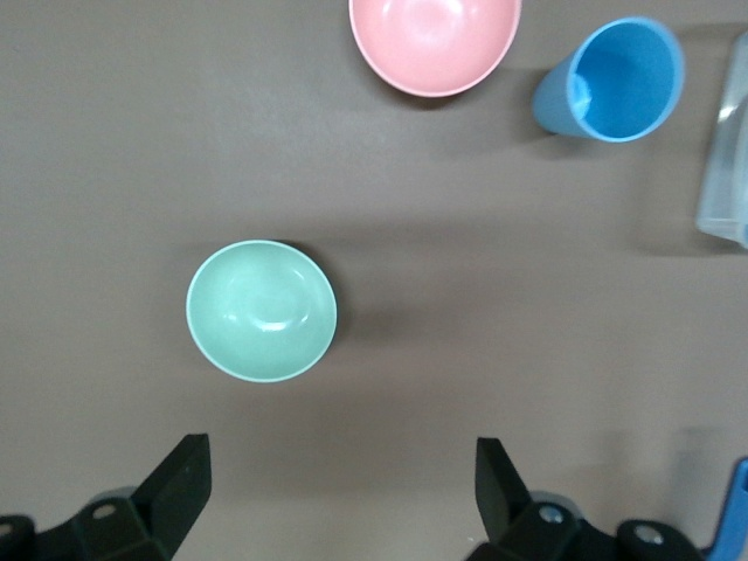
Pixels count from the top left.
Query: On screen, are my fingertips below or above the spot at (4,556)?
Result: The fingertips appear above the spot at (4,556) in the shot.
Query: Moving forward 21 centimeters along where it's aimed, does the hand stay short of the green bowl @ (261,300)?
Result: Yes.
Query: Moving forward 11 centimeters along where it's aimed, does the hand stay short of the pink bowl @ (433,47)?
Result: Yes.
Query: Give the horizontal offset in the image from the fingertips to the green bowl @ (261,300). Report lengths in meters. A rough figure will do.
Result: The side offset from the fingertips to the green bowl @ (261,300) works out to 0.10 meters left.
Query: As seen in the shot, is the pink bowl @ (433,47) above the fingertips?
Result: Yes.
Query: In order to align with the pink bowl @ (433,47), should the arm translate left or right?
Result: Relative to the gripper, the pink bowl @ (433,47) is on the right.
